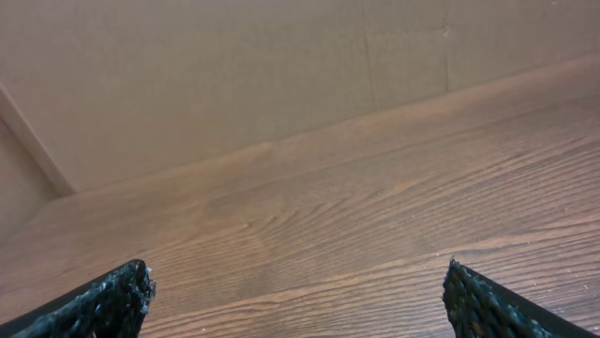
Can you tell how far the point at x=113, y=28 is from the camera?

52.3 centimetres

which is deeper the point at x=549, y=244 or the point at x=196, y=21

the point at x=196, y=21

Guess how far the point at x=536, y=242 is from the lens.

27.4 centimetres

